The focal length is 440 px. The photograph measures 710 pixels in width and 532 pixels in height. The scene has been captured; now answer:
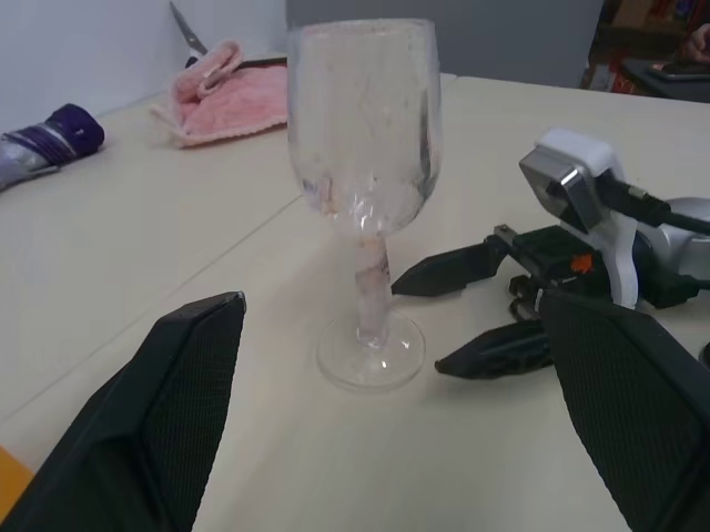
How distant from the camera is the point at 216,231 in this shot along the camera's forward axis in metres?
0.367

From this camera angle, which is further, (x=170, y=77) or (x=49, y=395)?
(x=170, y=77)

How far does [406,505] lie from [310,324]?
12.3cm

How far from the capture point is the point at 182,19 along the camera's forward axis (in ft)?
2.114

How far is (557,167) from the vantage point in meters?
0.194

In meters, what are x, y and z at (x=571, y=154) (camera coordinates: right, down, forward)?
(0.095, -0.051, 0.192)

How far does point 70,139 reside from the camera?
46.9 centimetres

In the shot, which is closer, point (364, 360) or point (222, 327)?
point (222, 327)

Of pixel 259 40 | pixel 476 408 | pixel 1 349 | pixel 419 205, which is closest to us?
pixel 419 205

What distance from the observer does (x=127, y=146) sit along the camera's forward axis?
0.517 metres

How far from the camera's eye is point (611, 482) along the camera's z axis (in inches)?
2.96

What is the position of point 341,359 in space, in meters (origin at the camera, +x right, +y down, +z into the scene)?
(-0.009, 0.052, 0.253)

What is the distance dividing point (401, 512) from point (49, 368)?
21.9cm

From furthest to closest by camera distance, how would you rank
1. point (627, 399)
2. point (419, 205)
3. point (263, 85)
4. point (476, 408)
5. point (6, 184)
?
point (263, 85), point (6, 184), point (476, 408), point (419, 205), point (627, 399)

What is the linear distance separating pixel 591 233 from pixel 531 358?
0.069 m

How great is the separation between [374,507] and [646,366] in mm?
154

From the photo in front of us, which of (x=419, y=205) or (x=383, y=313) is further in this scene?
(x=383, y=313)

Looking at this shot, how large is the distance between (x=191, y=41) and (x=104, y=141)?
8.73 inches

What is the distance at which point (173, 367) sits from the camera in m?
0.065

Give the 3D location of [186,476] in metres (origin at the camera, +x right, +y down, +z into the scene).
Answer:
(-0.027, 0.033, 0.069)

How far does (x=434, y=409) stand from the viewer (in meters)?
0.224

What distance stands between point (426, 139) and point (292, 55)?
5.7 cm

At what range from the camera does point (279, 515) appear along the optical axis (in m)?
0.186
